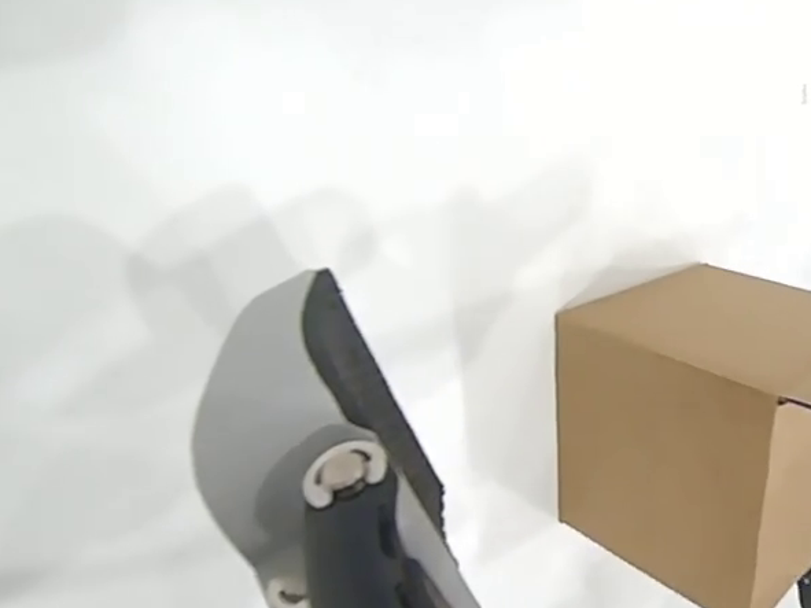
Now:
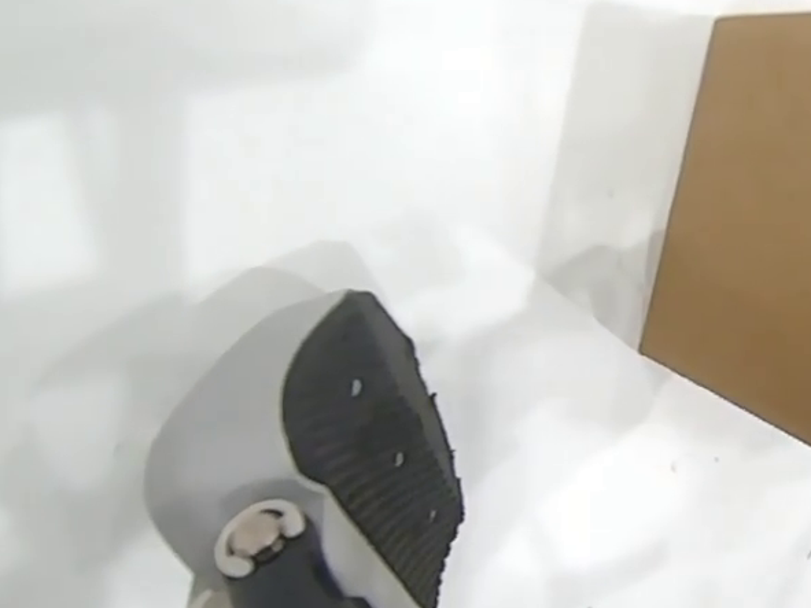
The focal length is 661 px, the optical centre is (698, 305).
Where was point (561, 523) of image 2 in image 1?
[500, 565]
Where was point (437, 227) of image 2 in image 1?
[450, 359]
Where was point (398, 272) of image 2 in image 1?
[424, 390]
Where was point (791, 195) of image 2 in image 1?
[677, 340]
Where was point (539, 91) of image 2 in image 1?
[520, 268]
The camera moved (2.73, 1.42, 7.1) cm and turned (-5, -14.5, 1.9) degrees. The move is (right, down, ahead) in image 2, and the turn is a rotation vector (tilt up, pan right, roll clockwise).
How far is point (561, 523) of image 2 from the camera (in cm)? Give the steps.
Same point in image 1: (500, 565)
Lens distortion: small
Corrected for the turn = (500, 565) rotated by (5, 14.5, -1.9) degrees = (683, 495)
Disparity in x = 683 - 561 = 122 px
Pixels from centre = 683 - 698 = -15 px
Depth = (focal length × move right - pixels from centre × move ahead) / disparity = (661 × 2.73 - (-15) × 7.1) / 122 = (1804.53 - (-106.5)) / 122 = 1911.03 / 122 = 15.7 cm
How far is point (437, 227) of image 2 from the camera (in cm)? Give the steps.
Same point in image 1: (450, 359)
Lens distortion: small
Corrected for the turn = (450, 359) rotated by (5, 14.5, -1.9) degrees = (629, 304)
Disparity in x = 629 - 437 = 192 px
Pixels from centre = 629 - 698 = -69 px
Depth = (focal length × move right - pixels from centre × move ahead) / disparity = (661 × 2.73 - (-69) × 7.1) / 192 = (1804.53 - (-489.9)) / 192 = 2294.43 / 192 = 12.0 cm
